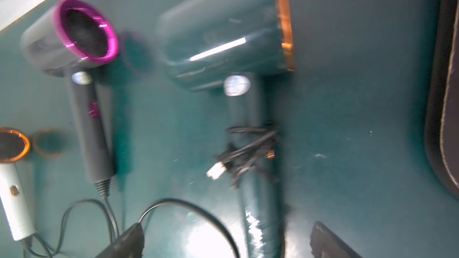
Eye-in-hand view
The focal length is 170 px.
**Question:** What's the spacing between the jaw tips and the handle at pixel (260, 224)?
**Answer:** roughly 7.0 centimeters

